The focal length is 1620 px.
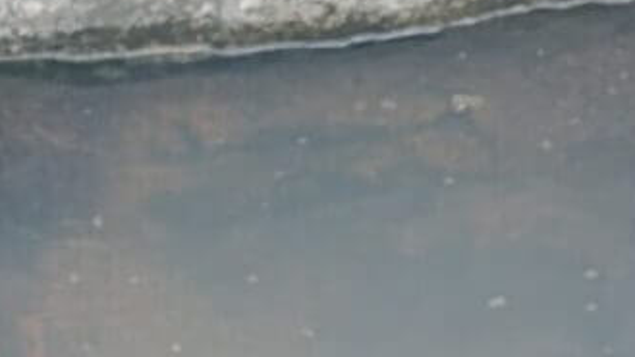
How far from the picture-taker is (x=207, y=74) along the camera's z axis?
8.32 ft

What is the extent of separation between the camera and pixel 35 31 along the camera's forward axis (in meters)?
2.47

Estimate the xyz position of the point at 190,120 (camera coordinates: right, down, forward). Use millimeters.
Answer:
(-197, -89, 2502)

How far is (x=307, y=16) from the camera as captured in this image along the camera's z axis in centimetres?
248

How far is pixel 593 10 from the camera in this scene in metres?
2.58

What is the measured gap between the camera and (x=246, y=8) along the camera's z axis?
8.02ft

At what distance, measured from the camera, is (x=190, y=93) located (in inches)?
99.2

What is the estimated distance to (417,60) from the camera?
254cm

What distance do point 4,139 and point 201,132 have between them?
1.00 ft

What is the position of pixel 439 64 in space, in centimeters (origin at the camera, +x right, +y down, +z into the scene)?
(19, -18, 254)

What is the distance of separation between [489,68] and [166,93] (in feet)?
1.65

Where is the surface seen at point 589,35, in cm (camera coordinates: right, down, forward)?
(43, -22, 256)

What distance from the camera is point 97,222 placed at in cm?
243

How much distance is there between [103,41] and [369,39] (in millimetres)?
415

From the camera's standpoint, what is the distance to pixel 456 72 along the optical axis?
2532mm

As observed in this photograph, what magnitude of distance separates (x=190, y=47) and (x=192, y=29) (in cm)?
5
